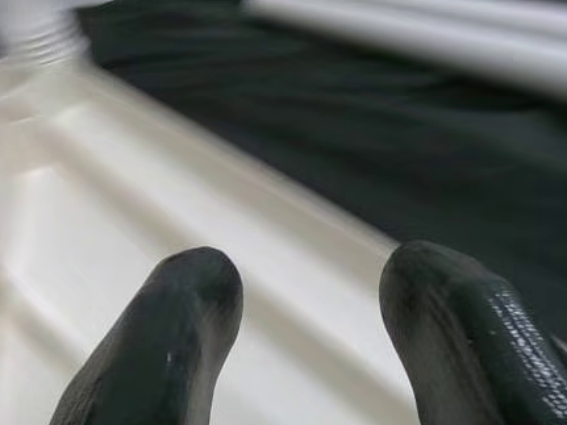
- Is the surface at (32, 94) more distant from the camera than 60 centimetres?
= no
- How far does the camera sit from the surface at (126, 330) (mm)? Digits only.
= 68
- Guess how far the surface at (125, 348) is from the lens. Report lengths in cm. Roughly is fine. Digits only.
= 6
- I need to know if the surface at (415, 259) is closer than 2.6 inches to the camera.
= no
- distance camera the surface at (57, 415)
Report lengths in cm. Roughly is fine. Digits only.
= 6
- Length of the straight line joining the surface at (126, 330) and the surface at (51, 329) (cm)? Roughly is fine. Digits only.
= 19
